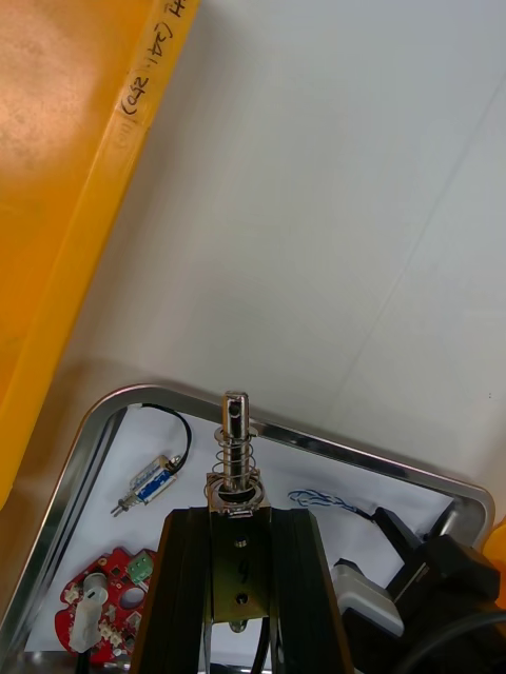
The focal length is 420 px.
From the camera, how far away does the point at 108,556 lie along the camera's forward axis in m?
0.294

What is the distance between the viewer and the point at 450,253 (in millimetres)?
307

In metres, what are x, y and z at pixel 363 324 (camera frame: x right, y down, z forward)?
(0.088, -0.001, 0.304)

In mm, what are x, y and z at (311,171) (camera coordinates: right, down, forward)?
(44, -100, 265)

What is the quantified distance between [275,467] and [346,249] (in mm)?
169

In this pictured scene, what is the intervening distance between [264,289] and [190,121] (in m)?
0.111

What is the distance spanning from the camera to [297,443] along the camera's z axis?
0.923ft

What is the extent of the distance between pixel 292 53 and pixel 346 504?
330mm

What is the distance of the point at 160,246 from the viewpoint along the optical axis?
254 millimetres

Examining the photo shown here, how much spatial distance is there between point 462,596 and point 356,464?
0.098 metres

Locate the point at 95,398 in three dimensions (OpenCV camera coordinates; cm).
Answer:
(-9.6, 4.7, 26.8)

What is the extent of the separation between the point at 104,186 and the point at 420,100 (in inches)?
8.64

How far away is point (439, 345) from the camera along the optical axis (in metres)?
0.327

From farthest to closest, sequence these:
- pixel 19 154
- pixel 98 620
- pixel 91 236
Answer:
pixel 98 620 > pixel 19 154 > pixel 91 236

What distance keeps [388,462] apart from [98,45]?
32.7 cm

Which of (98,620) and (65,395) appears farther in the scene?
(98,620)

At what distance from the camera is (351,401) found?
31.9 centimetres

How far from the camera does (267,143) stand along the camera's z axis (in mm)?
254

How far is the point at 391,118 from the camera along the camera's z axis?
0.269 metres

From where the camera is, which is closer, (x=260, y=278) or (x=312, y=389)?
(x=260, y=278)

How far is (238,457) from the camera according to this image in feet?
0.340

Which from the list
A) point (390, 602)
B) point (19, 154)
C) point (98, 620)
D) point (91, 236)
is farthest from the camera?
point (98, 620)
